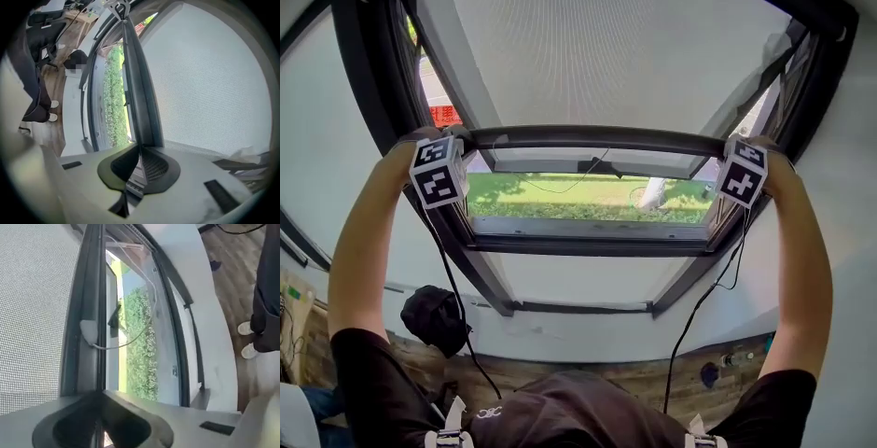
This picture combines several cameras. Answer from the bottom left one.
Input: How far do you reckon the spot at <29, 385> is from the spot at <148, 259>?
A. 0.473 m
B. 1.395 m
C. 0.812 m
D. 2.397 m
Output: C.
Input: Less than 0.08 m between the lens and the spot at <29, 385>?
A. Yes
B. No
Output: B.
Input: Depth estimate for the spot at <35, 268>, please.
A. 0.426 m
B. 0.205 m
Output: B.
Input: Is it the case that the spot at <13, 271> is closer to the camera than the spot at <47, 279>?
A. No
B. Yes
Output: B.
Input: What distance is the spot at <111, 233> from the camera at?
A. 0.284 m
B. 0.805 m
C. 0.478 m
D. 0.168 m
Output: C.
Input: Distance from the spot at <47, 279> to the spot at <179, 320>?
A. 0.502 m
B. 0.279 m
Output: A.
